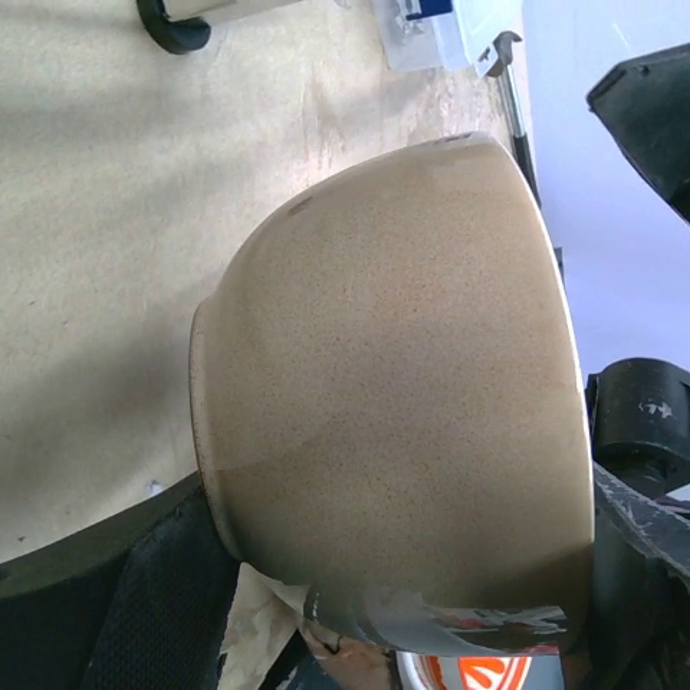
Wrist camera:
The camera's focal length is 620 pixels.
Confirm or deny: the tan bowl at x=393, y=456 is wider than 3.8 centimetres. (Y/N)
=> Y
The tan bowl at x=393, y=456 is how far from the camera, in cm? Digits only.
=> 9.6
